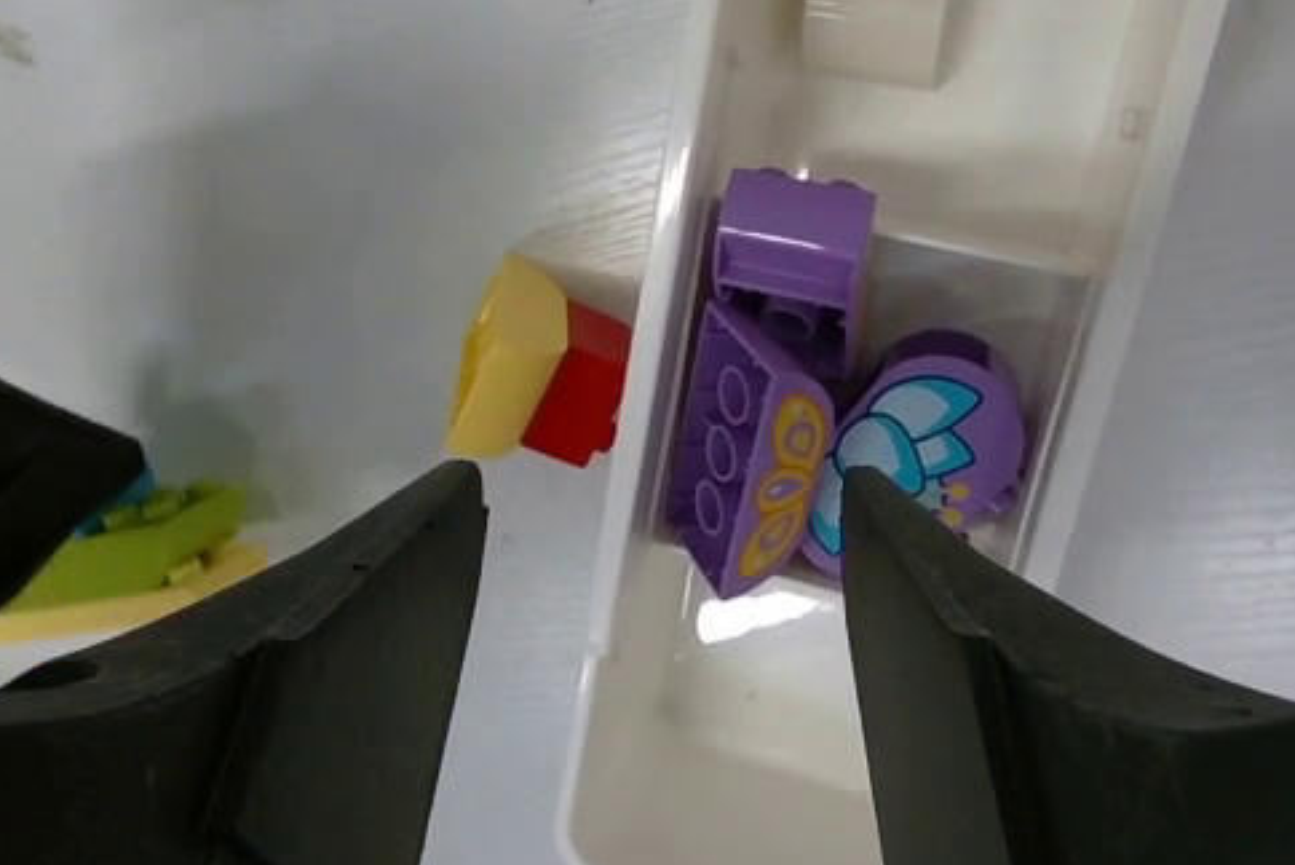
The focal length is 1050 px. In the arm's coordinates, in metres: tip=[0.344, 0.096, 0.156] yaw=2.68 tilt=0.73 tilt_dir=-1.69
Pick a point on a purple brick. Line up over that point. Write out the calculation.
Purple brick: pixel (755, 421)
Going straight down, the gripper lands at: (775, 381)
Error right in the image ≈ -0.006 m
Error up in the image ≈ -0.011 m
Image right, in the arm's axes = (cos(yaw), sin(yaw)) = (cos(2.68), sin(2.68)) = (-0.895, 0.445)
Image up, in the arm's axes = (-sin(yaw), cos(yaw)) = (-0.445, -0.895)
Move = error right × image right + error up × image up = -0.006 × (-0.895, 0.445) + (-0.011) × (-0.445, -0.895) = (0.010, 0.007) m
New position = tip + move = (0.344, 0.096) + (0.010, 0.007) = (0.354, 0.103) m
Distance to move = √(0.010² + 0.007²) = 0.012 m
Lined up before the move (within 0.02 m)? 0.012 < 0.02, so yes
